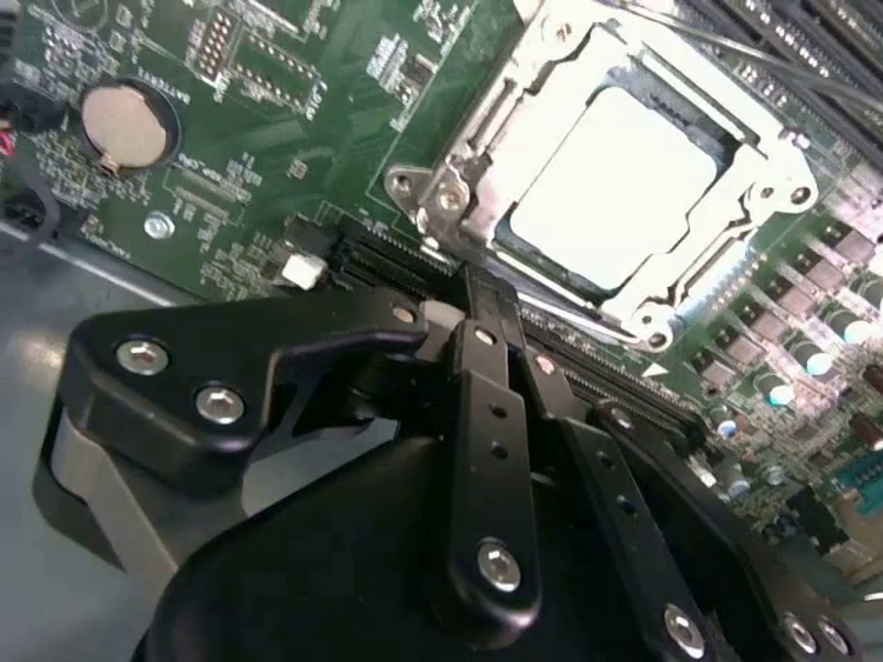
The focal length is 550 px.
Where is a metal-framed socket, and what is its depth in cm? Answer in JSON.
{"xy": [455, 193], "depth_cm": 14.5}
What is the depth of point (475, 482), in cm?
7.6
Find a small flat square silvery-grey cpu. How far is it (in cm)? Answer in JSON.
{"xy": [621, 188], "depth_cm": 14.2}
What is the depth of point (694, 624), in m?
0.068
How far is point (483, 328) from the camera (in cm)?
12.7
